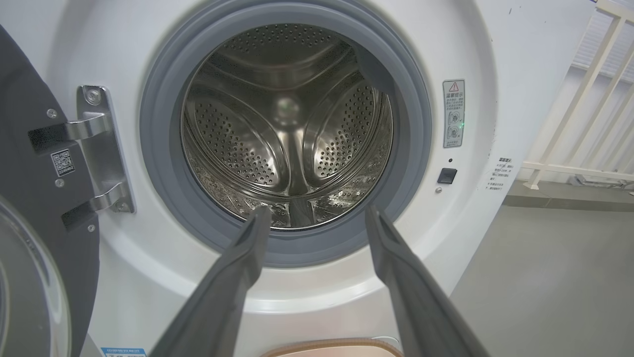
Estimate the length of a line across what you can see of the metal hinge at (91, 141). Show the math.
Physical span ≈ 12.9 cm
Edges: (79, 87), (106, 207)
Span in pixels = √((106 - 79)² + (207 - 87)²) = 123 px
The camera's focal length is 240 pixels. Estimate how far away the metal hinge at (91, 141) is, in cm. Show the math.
Distance = focal length × physical span / span in pixels = 240 × 12.9 / 123 = 25.2 cm
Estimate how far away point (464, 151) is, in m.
0.33
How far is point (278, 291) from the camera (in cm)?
40.8
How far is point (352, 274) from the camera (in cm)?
41.4
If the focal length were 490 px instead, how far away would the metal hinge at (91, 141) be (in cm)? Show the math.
Distance = focal length × physical span / span in pixels = 490 × 12.9 / 123 = 51.4 cm
